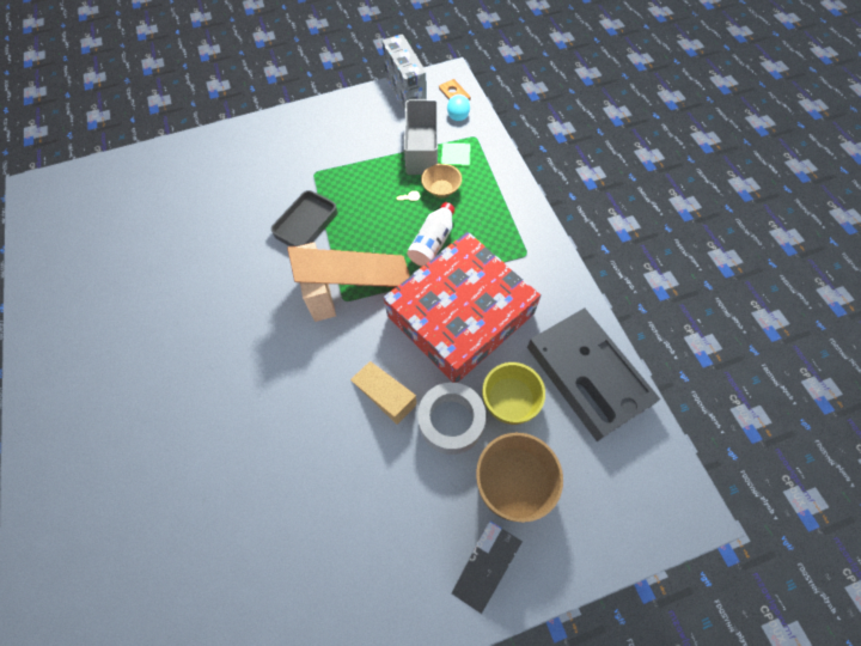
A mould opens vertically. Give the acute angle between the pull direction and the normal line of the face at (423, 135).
~0 deg
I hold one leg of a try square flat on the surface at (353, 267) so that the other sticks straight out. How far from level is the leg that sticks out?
~59 deg
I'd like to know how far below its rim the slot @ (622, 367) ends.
~0.8 centimetres
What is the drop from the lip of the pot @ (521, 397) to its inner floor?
~4.2 centimetres
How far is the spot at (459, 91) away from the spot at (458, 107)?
~10.4 centimetres
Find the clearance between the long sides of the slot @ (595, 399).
~2.8 centimetres
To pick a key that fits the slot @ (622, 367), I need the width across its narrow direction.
~2.0 centimetres
